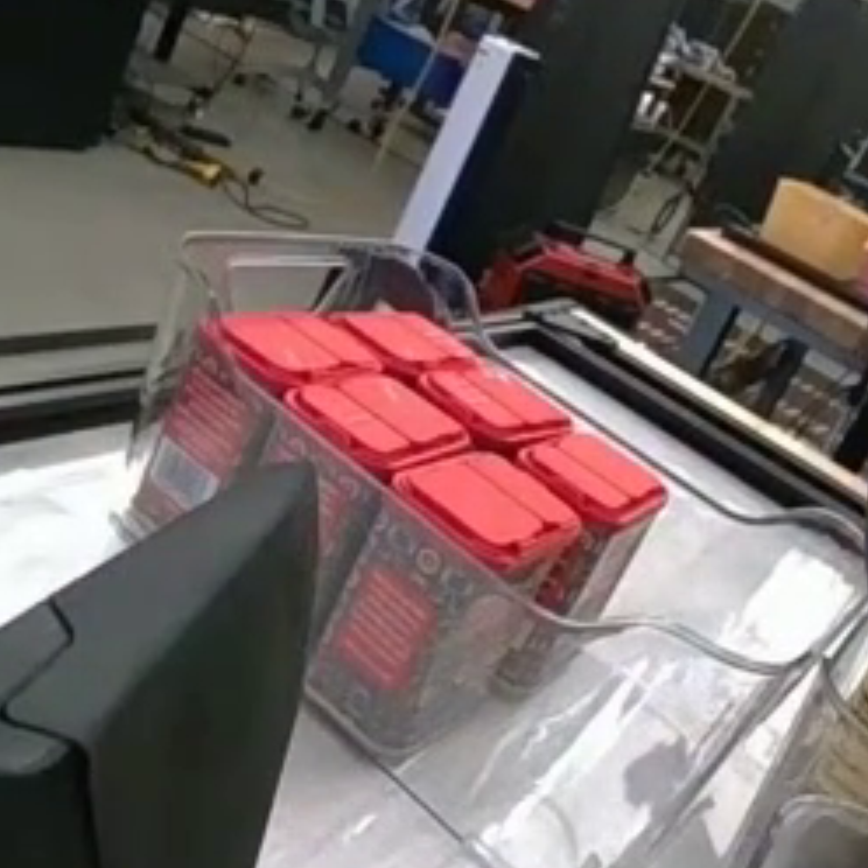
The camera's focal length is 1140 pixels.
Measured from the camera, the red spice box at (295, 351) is 40.8 centimeters away.
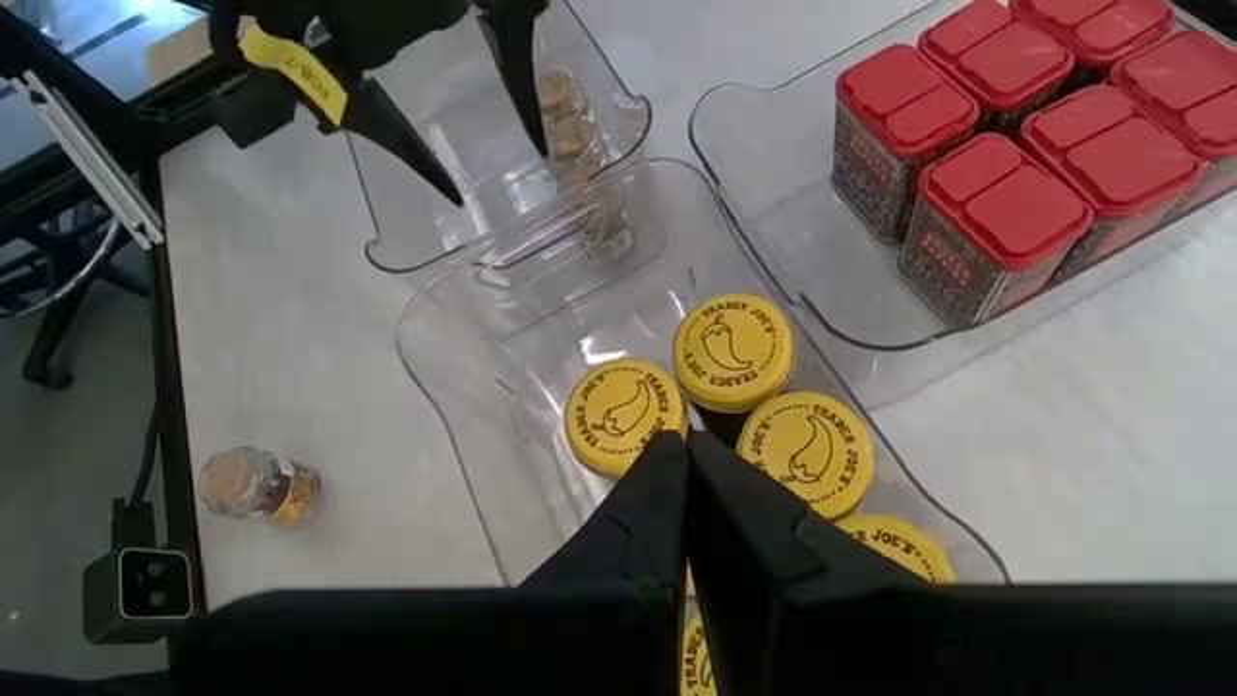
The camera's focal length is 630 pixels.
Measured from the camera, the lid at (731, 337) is 26.0 centimeters away.
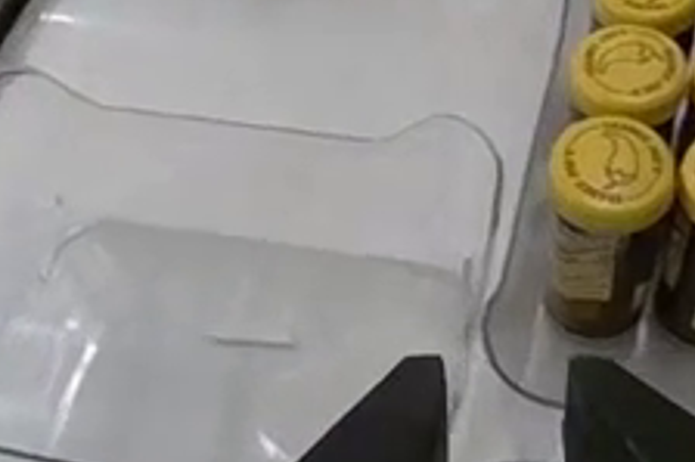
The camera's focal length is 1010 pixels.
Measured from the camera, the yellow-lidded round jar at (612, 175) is 39.1 centimeters away.
